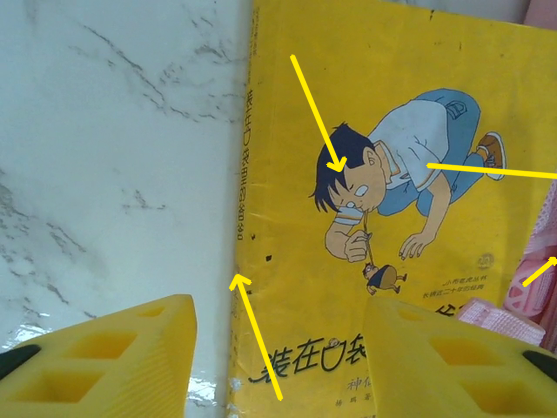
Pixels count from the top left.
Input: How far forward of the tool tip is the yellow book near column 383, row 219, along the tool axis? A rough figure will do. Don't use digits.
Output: sixty-two millimetres
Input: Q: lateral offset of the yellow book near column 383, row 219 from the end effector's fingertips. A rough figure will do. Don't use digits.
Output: forty-five millimetres to the right
